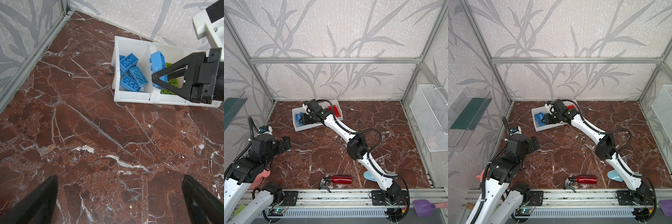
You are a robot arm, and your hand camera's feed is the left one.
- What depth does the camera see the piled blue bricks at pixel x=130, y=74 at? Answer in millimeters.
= 399
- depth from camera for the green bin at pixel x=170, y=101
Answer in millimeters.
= 371
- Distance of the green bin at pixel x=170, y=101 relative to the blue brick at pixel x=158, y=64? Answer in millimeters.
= 166
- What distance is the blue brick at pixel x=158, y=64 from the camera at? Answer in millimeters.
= 241
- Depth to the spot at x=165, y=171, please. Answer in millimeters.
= 324
